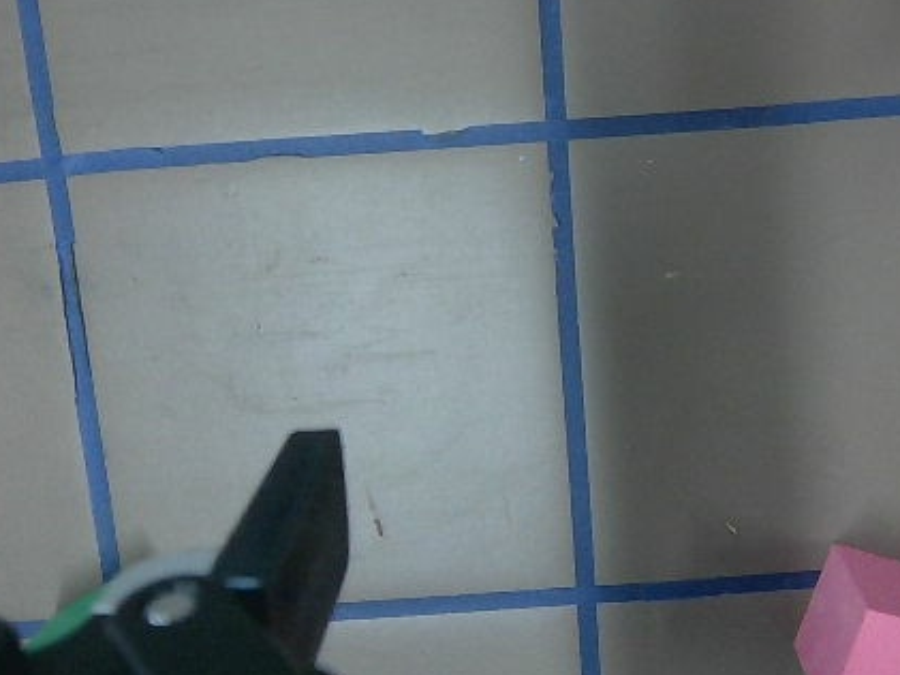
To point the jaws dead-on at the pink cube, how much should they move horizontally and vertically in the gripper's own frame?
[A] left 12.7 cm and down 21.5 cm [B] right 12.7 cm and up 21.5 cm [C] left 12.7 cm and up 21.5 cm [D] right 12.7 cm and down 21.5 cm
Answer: [D]
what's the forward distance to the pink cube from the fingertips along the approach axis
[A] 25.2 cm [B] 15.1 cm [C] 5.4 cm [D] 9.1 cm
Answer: [A]
